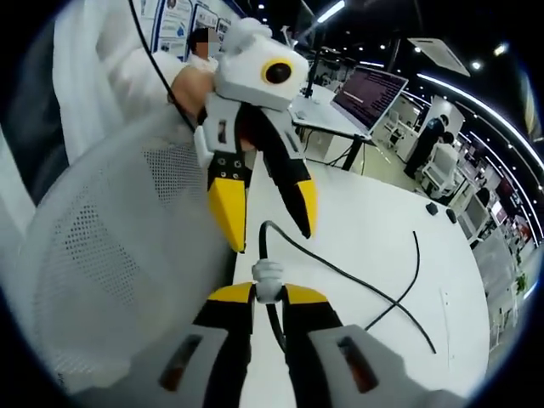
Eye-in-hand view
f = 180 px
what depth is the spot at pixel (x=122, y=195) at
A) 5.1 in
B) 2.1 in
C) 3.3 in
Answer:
A
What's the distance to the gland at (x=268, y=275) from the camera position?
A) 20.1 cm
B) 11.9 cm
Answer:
B
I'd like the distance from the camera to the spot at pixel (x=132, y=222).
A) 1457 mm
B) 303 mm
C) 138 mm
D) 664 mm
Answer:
C
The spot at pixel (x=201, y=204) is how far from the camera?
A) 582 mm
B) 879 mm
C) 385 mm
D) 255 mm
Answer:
D
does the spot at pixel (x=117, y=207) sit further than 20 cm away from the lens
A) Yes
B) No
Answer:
B
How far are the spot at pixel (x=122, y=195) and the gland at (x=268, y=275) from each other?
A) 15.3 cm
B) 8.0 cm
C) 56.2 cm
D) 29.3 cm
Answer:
A
